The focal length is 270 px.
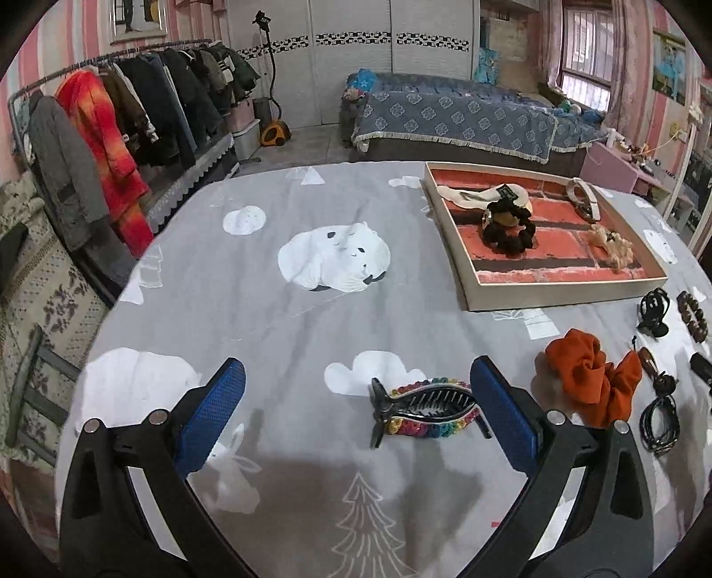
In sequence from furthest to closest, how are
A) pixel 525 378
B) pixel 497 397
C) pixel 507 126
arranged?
pixel 507 126, pixel 525 378, pixel 497 397

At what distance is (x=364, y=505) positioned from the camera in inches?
4.89

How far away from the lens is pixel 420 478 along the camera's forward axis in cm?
13.4

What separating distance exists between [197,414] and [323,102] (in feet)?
11.667

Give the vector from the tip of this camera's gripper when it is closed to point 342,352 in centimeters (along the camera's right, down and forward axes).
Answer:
(-0.9, 1.7, 6.9)

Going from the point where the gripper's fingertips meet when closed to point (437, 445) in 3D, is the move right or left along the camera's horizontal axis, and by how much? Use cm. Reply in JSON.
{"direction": "right", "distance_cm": 5.2}

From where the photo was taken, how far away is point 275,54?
2.285 m

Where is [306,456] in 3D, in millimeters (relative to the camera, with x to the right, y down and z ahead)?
(-31, 110, 147)

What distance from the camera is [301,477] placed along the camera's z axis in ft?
0.450

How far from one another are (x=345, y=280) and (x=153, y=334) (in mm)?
196

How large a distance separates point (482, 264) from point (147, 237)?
1.296 m

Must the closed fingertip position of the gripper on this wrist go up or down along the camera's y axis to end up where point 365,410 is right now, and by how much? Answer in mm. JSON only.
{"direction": "down", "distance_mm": 49}

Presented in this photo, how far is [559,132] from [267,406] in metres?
2.072

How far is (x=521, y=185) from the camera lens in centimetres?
36.0

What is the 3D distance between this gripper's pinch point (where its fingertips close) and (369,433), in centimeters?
6.8

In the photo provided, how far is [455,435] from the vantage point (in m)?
0.151

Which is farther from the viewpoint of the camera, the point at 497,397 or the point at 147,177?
the point at 147,177

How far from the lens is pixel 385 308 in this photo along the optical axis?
0.743ft

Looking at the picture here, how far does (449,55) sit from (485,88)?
602 millimetres

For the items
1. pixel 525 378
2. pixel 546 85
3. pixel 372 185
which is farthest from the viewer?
pixel 546 85

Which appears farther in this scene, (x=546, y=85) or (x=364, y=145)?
(x=546, y=85)

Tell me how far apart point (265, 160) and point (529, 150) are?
7.460 feet

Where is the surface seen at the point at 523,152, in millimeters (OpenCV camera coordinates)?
(1069, -839, 1376)

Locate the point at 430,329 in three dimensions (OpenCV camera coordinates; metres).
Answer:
(0.059, 0.037, 0.210)

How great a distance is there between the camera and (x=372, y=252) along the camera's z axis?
0.273 m

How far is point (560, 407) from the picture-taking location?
0.150 meters
